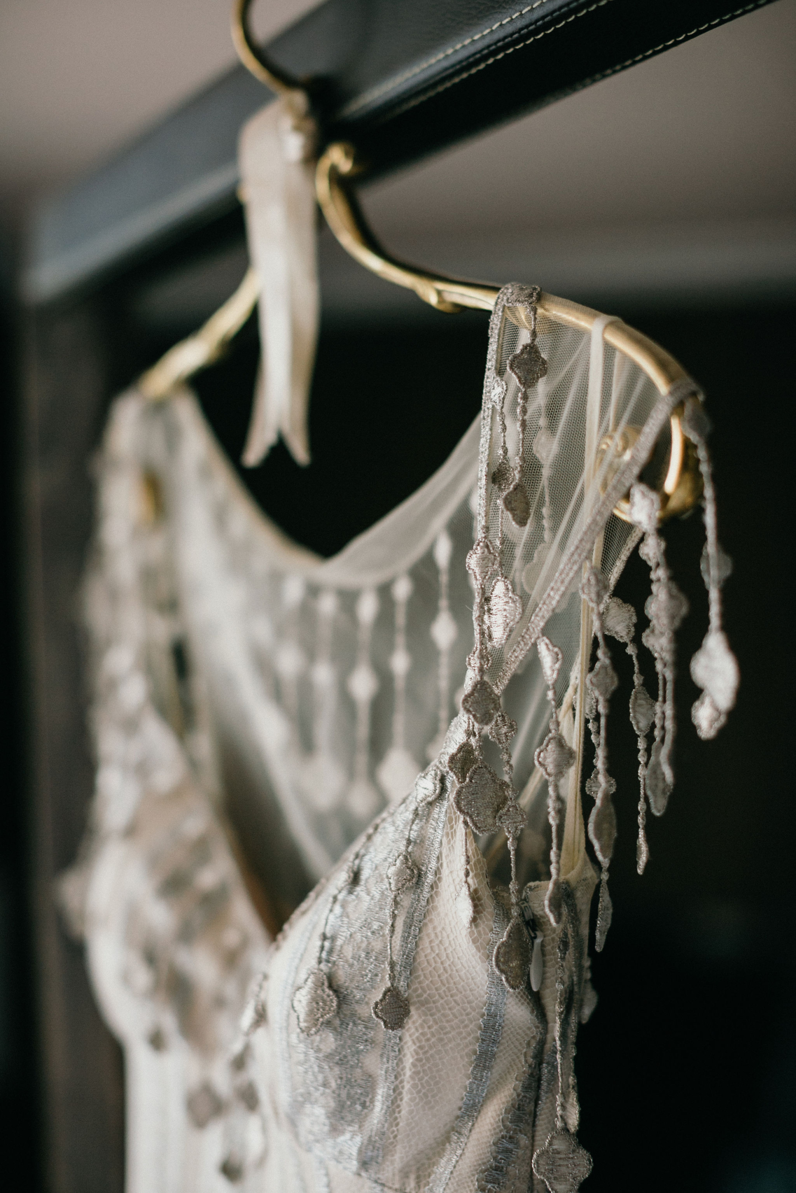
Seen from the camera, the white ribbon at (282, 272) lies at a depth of 18 inches.
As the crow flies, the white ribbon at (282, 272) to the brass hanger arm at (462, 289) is 4 inches.
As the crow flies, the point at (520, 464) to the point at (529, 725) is 4 inches.
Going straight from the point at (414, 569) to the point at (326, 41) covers 9 inches.
